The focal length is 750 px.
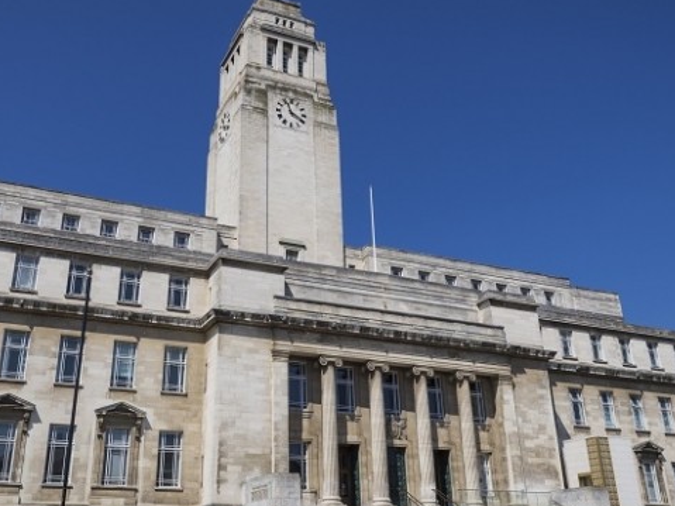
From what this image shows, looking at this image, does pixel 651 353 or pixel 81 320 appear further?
pixel 651 353

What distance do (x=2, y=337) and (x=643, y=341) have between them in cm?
4208

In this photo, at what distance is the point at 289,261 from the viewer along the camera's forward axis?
42.1m

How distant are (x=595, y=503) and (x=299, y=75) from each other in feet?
121

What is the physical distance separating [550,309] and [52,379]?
106ft

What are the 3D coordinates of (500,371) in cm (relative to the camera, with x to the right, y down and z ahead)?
(927, 674, 4393)

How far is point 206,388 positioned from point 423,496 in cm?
1240

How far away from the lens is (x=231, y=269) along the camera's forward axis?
38.9 m

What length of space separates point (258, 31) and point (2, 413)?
36.5 metres

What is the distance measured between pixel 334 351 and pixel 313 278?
5.13 meters

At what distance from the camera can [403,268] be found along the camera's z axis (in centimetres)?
6006

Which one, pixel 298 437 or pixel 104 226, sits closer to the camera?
pixel 298 437

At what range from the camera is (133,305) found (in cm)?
3801

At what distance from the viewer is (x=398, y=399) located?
4115 cm

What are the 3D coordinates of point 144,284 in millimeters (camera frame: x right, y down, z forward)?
(-10133, 1631, 38799)

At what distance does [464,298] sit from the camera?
47.2 m

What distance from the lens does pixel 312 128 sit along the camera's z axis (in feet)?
185

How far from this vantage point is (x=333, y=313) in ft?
133

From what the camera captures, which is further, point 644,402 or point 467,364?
point 644,402

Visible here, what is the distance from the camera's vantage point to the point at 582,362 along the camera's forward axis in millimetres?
50652

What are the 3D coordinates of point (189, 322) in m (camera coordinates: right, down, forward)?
(-7.66, 3.57, 38.45)

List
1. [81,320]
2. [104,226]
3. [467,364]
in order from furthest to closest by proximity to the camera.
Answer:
[104,226]
[467,364]
[81,320]

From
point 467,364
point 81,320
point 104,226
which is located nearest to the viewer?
point 81,320
